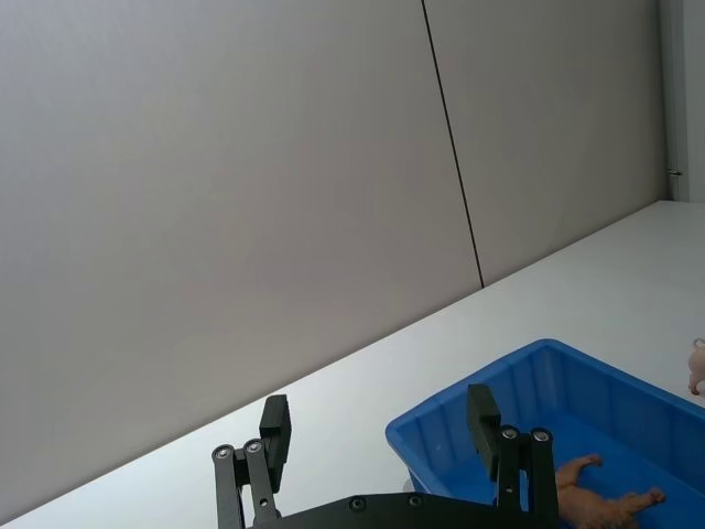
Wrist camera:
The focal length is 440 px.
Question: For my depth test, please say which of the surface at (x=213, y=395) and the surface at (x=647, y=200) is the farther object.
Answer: Of the surface at (x=213, y=395) and the surface at (x=647, y=200), the more distant from the viewpoint is the surface at (x=647, y=200).

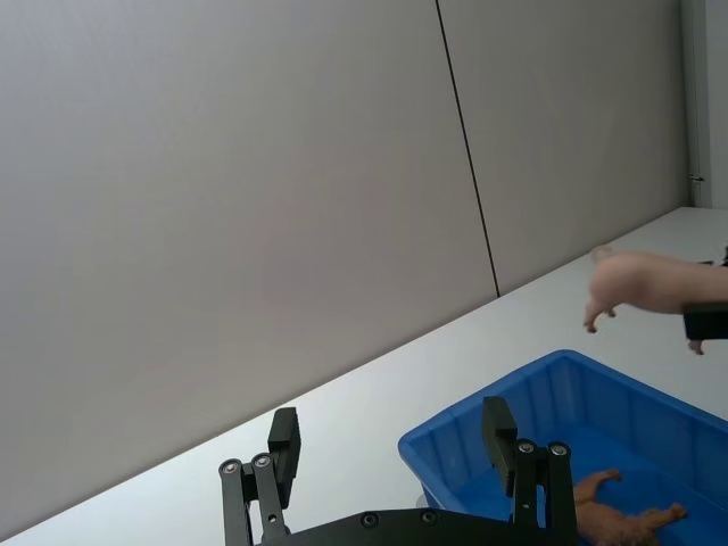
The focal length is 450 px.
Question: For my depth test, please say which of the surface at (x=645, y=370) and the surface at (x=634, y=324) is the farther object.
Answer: Of the surface at (x=645, y=370) and the surface at (x=634, y=324), the more distant from the viewpoint is the surface at (x=634, y=324).

